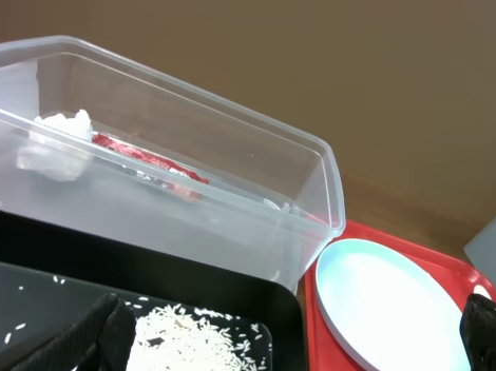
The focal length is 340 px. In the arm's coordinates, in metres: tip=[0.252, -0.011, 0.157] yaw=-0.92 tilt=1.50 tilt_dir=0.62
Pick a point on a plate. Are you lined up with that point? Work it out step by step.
Plate: pixel (389, 311)
Where the gripper would land if lowered vertically: below the picture
Offset right in the picture: about 0.182 m
Offset up in the picture: about 0.187 m
Picture right, in the arm's axes = (cos(yaw), sin(yaw)) = (cos(-0.92), sin(-0.92)) = (0.606, -0.796)
Picture up, in the arm's axes = (-sin(yaw), cos(yaw)) = (0.796, 0.606)
Move = offset right * picture right + offset up * picture up = 0.182 * (0.606, -0.796) + 0.187 * (0.796, 0.606) = (0.259, -0.032) m
Target = tip + move = (0.252, -0.011) + (0.259, -0.032) = (0.511, -0.043) m
Length of the move = sqrt(0.259^2 + (-0.032)^2) = 0.261 m
Lined up (within 0.02 m)? 0.261 >= 0.02, so no
